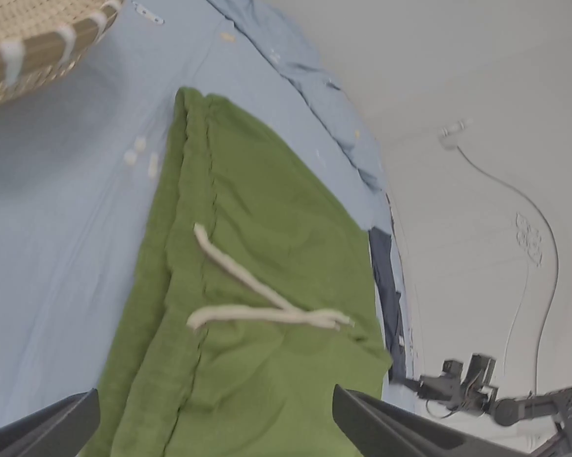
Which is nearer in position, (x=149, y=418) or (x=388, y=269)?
(x=149, y=418)

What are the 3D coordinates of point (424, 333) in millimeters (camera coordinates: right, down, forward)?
(557, 380, 917)

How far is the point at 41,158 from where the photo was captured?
0.104 meters

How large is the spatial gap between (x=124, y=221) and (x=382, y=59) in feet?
6.113

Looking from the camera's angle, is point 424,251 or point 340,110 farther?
point 424,251

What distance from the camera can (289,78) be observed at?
0.602m

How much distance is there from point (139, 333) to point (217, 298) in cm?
6.2

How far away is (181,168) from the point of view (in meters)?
0.174

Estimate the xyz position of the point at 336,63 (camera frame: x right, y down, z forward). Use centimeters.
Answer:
(35.9, -103.4, 151.4)

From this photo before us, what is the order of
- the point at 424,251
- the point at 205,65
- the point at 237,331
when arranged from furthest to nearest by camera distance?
the point at 424,251, the point at 205,65, the point at 237,331

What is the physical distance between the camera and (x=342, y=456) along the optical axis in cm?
23.4

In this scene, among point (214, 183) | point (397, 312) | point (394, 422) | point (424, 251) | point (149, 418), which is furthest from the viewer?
point (424, 251)

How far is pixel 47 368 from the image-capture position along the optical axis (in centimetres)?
7.3

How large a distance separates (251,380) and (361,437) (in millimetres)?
101

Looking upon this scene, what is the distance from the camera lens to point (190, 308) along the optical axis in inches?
5.36

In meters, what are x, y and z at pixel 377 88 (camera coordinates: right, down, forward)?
(0.647, -0.941, 1.658)

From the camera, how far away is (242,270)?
0.186 meters

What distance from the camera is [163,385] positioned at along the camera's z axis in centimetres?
10.3

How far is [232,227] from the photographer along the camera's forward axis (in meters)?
0.191

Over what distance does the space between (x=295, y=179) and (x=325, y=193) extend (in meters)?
0.117

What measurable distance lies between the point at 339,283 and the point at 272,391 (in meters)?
0.226

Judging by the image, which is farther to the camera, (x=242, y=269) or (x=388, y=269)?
(x=388, y=269)

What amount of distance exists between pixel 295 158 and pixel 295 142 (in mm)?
104
